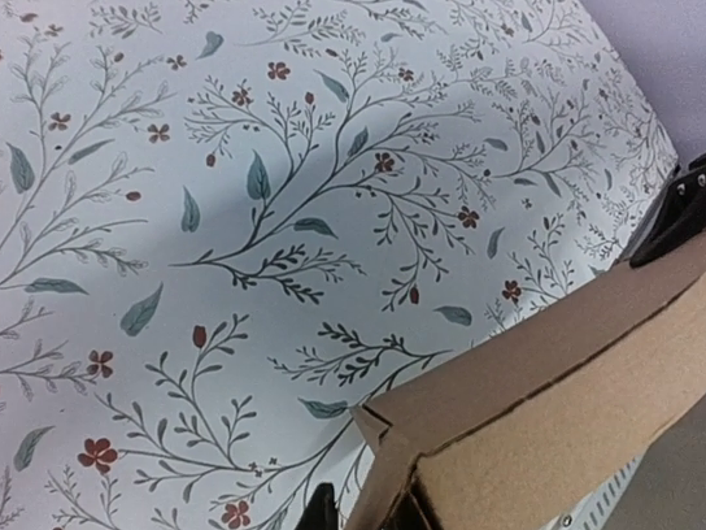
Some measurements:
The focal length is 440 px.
depth at the box at (598, 385): 0.12 m
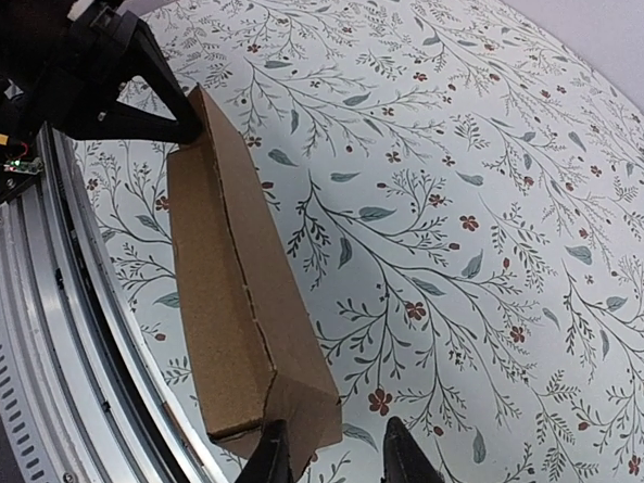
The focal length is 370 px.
depth at the box at (223, 300): 0.14 m
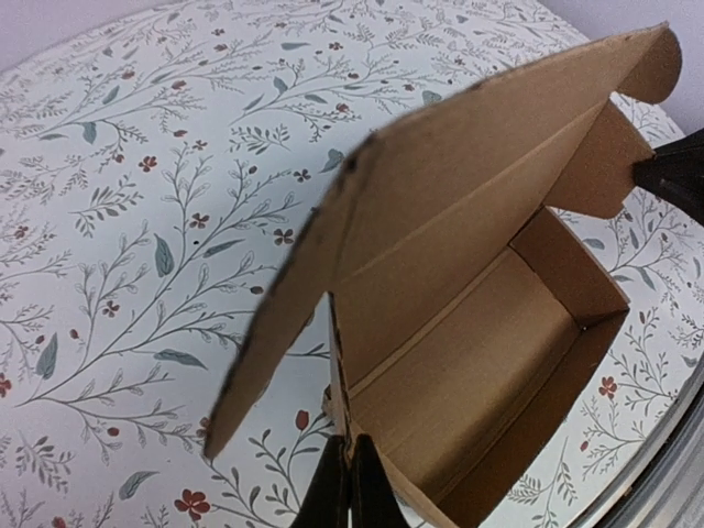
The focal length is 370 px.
depth at the white cloth at (132, 220): 0.25 m
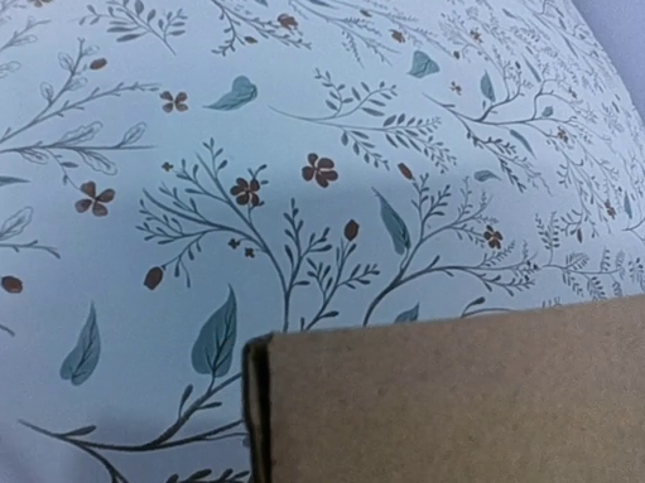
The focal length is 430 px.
depth at the surface at (148, 184): 0.15 m
